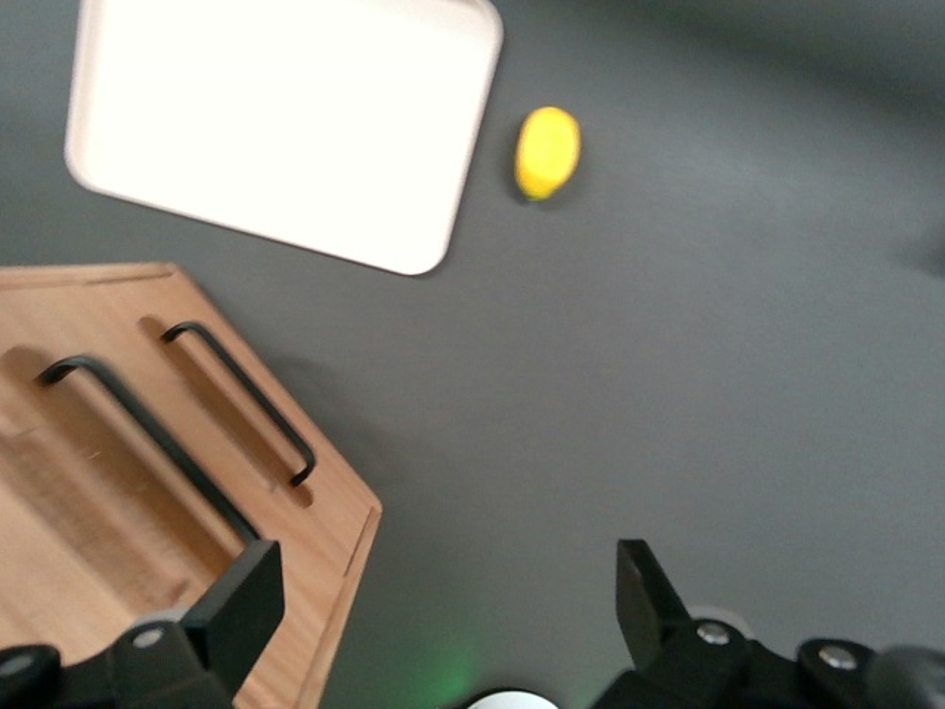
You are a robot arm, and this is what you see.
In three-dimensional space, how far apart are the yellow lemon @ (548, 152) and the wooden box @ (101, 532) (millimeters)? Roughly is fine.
Around 451mm.
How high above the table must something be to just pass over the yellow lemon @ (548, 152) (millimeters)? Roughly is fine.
Its top is 41mm up.
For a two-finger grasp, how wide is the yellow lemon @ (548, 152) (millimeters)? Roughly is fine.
Looks like 58mm.
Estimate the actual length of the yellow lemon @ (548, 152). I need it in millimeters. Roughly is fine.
My estimate is 82mm.
